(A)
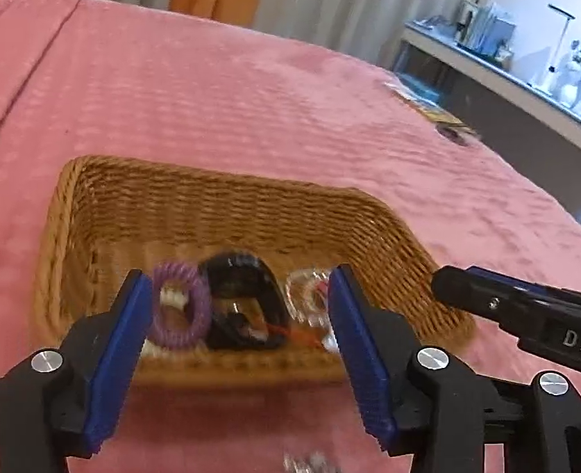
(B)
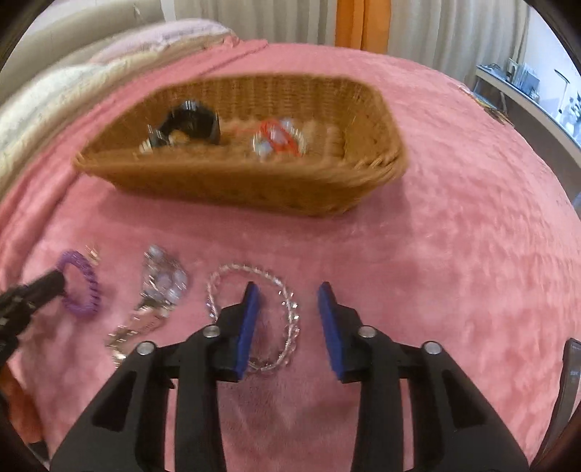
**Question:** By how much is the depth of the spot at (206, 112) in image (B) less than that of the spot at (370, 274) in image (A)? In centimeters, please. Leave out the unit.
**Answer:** 22.1

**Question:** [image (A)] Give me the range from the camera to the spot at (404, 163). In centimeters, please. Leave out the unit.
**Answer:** 68.4

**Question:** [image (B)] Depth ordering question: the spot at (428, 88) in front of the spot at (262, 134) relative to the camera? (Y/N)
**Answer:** N

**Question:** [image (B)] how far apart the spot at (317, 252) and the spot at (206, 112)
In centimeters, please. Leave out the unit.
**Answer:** 14.9

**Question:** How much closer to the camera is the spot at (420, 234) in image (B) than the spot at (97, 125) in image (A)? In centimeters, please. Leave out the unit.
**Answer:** 30.5

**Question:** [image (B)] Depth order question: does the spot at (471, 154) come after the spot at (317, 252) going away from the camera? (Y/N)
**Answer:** Y

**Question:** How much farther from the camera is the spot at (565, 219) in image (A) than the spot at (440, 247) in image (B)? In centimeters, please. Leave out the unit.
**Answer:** 67.2

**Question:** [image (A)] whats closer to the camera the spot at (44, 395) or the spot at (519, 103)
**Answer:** spot at (44, 395)

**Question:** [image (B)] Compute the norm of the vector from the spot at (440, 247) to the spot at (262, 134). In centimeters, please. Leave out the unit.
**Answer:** 16.2

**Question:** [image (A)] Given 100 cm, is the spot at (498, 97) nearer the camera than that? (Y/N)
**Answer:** N

